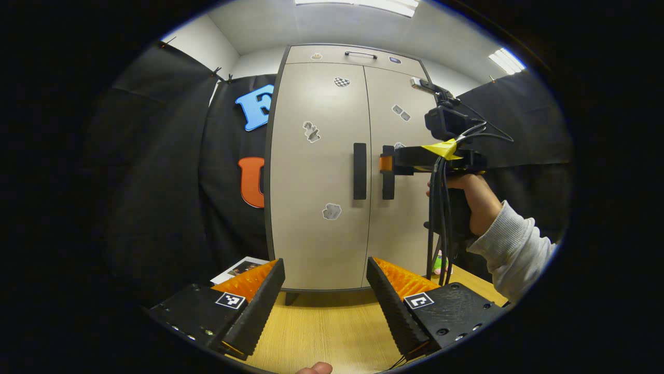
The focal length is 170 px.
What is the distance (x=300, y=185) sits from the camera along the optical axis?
380 millimetres

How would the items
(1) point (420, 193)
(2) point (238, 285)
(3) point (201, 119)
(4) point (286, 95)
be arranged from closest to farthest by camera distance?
(2) point (238, 285) < (4) point (286, 95) < (1) point (420, 193) < (3) point (201, 119)

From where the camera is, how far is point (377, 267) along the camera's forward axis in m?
0.12

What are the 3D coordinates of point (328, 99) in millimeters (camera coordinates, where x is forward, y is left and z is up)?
(367, 7, 261)

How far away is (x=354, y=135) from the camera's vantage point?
1.240ft

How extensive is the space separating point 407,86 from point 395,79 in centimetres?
4.5

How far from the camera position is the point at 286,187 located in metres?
0.38

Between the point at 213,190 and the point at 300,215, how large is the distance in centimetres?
63.3

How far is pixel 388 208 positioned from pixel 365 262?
18.2 cm

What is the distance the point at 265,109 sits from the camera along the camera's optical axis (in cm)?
75.8

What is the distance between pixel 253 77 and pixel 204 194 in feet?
2.82

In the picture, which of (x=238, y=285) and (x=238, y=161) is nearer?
(x=238, y=285)

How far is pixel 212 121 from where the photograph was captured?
684 mm

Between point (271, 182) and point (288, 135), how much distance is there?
132 mm

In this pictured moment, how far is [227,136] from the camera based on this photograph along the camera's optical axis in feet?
2.38

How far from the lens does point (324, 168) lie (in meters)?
0.38

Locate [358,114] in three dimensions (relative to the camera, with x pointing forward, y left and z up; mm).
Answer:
(374, -70, 215)

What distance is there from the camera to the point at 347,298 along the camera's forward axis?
0.48 m

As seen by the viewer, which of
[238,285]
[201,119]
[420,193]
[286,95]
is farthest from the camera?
[201,119]

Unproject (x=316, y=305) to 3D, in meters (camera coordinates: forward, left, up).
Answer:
(0.433, 0.050, -0.443)

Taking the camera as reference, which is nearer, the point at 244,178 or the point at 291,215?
the point at 291,215

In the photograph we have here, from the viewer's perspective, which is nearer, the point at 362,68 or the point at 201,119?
the point at 362,68

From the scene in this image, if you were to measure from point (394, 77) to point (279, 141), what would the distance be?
41.6 cm
